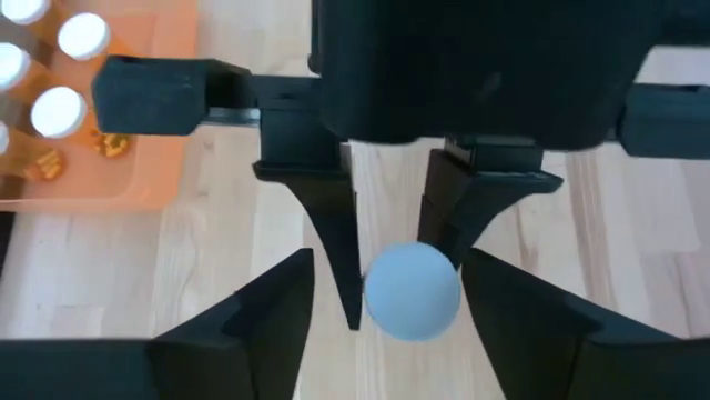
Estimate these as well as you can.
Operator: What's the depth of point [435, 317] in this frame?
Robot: 96 millimeters
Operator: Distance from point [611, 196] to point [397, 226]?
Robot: 183 millimeters
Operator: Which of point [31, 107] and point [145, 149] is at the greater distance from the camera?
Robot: point [31, 107]
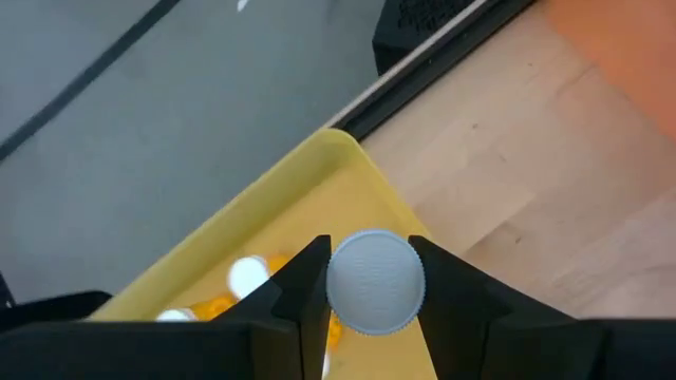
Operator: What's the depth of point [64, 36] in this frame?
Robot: 1388 millimeters
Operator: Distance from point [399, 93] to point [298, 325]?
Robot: 215 millimeters
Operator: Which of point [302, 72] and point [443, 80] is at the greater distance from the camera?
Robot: point [302, 72]
